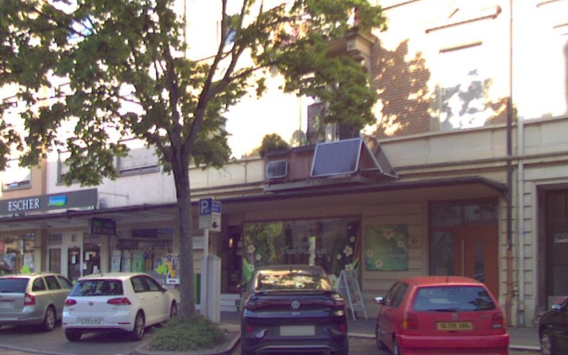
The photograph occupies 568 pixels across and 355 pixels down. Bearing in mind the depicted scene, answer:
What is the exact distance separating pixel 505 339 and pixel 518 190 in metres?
7.60

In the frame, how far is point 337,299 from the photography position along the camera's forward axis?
10.5 metres

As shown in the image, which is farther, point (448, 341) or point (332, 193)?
point (332, 193)

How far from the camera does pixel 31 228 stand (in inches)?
1031

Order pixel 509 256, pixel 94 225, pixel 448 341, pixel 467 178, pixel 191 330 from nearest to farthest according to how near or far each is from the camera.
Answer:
pixel 448 341
pixel 191 330
pixel 467 178
pixel 509 256
pixel 94 225

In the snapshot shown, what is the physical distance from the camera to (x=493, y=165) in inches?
666

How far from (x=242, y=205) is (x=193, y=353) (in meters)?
8.04

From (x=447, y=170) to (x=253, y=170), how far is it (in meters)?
6.06

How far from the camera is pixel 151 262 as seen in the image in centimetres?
2332

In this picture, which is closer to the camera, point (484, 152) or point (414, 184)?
point (414, 184)

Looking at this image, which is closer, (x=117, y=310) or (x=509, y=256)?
(x=117, y=310)

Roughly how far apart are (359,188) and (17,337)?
9087 millimetres

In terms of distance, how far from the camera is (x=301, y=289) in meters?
12.2

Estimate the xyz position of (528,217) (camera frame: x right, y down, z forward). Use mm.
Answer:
(5704, 987, 16367)

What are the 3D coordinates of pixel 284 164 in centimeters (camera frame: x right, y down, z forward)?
(-3, -33, 1868)

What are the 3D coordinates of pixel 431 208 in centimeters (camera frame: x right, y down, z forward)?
(386, 84, 1801)

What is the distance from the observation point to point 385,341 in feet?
38.2

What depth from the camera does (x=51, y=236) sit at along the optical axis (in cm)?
2604

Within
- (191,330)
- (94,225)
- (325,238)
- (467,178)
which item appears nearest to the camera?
(191,330)

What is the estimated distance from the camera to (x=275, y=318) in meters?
10.2

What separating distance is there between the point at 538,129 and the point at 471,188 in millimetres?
2153

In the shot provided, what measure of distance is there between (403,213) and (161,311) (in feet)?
23.3

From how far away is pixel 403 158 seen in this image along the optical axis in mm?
18161
